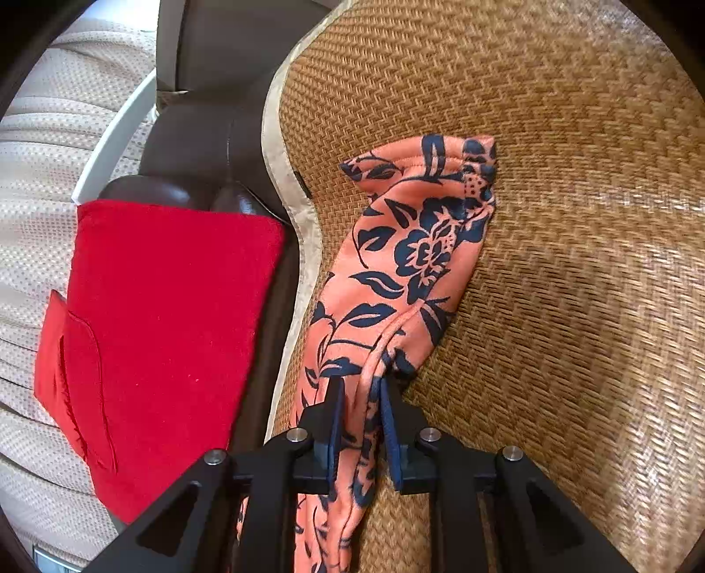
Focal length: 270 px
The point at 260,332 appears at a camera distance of 0.360 m.
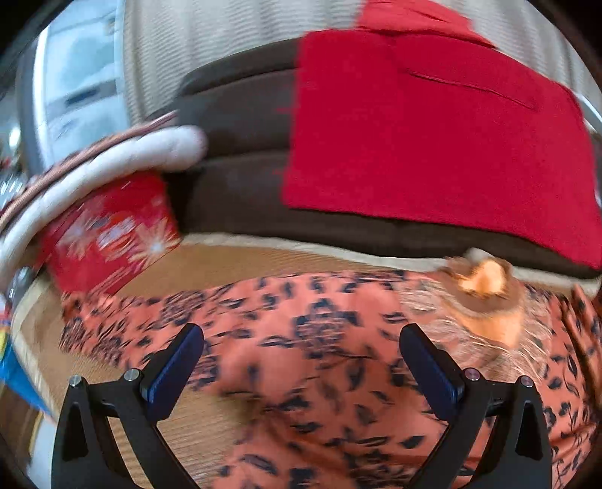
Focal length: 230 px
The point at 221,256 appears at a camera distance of 0.390 m.
